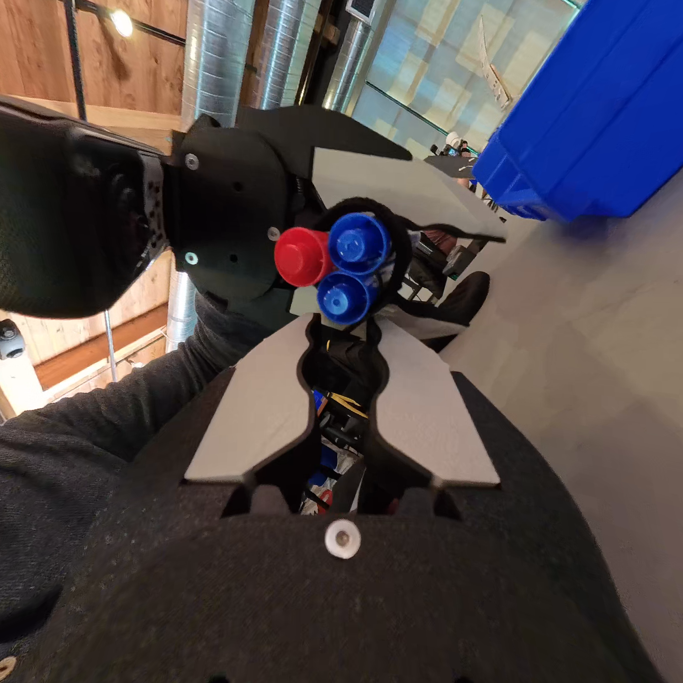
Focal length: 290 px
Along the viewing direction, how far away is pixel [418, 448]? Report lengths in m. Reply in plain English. The image puts pixel [418, 448] at a depth of 0.07 meters.
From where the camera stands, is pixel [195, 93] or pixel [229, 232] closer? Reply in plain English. Weighing pixel [195, 93] against pixel [229, 232] for camera distance, the nearer is pixel [229, 232].
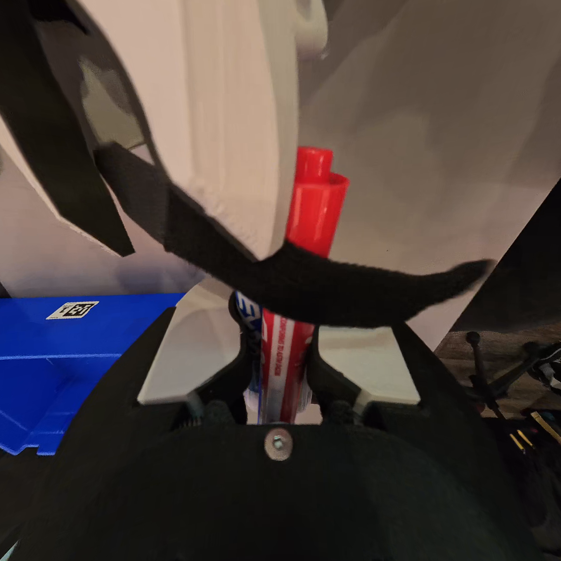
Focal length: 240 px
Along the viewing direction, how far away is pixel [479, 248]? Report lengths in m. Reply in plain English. The image puts pixel [479, 248] at a depth of 0.25 meters.
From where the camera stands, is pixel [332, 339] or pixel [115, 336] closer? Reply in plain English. Weighing pixel [332, 339] against pixel [115, 336] for camera distance, the nearer is pixel [332, 339].
